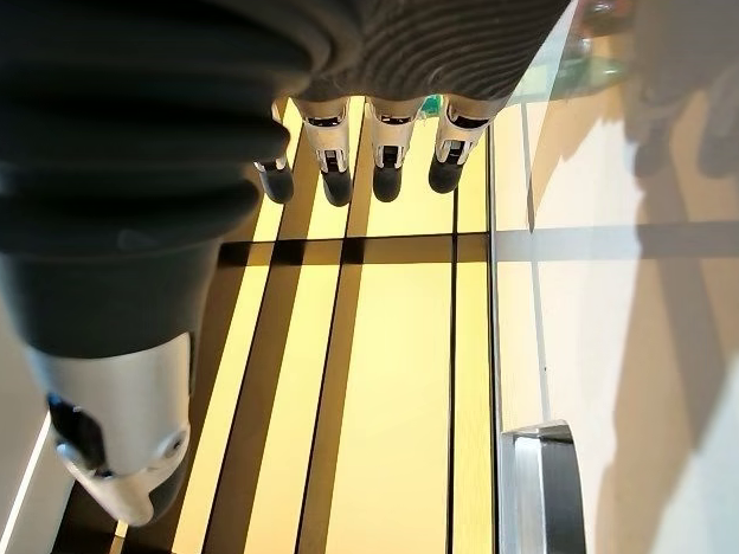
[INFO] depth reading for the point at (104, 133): 2 inches
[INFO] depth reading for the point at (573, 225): 7 inches
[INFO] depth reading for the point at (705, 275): 4 inches
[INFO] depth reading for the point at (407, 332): 30 inches
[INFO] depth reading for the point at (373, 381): 29 inches
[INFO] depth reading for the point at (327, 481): 27 inches
